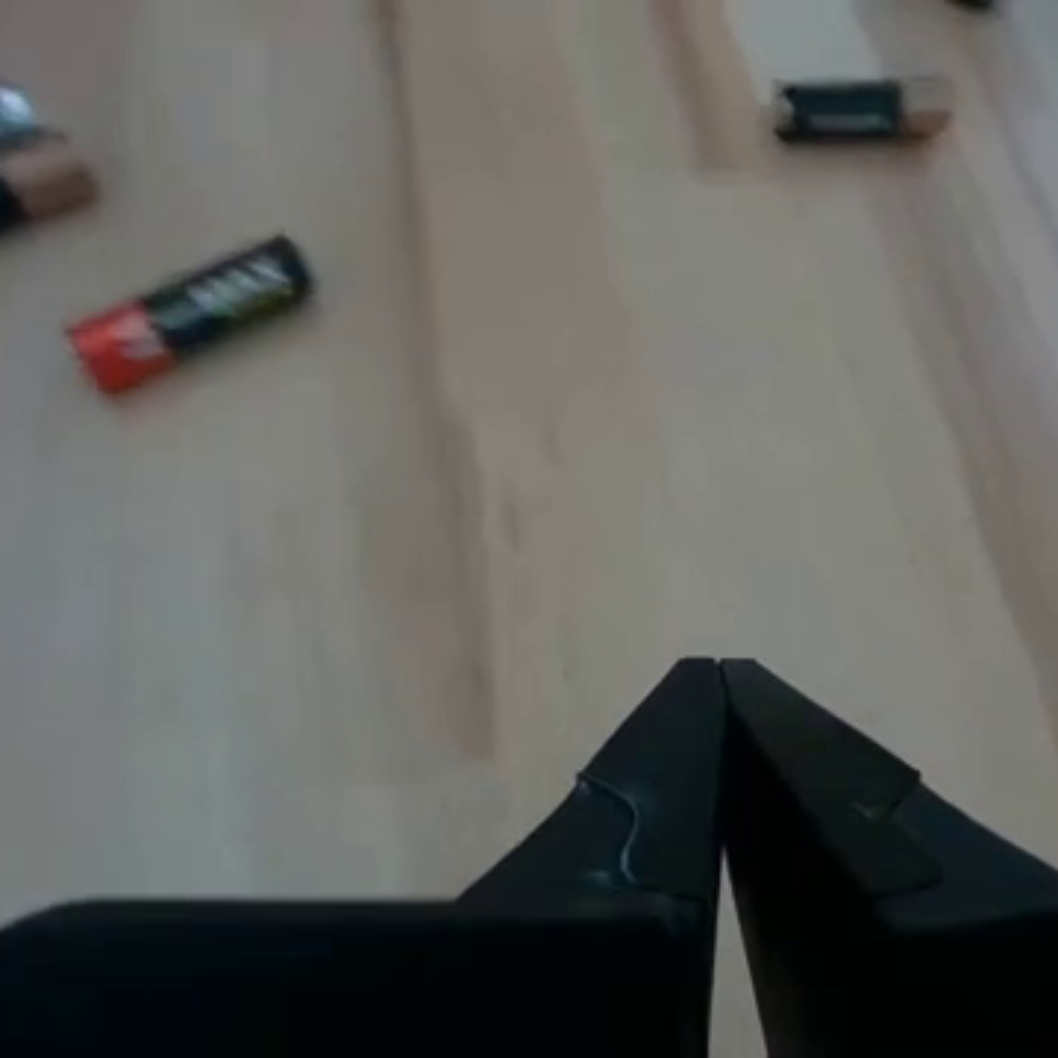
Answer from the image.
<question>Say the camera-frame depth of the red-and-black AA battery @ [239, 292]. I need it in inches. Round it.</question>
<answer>8 in.</answer>
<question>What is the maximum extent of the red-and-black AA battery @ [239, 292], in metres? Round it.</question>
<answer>0.05 m.</answer>
